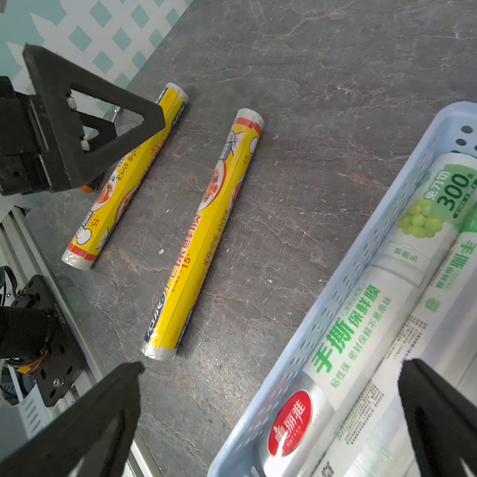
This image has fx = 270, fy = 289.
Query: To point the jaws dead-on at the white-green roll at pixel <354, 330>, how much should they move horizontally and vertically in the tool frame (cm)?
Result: right 7.0, down 7.9
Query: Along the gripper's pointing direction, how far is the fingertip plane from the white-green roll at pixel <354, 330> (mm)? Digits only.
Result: 102
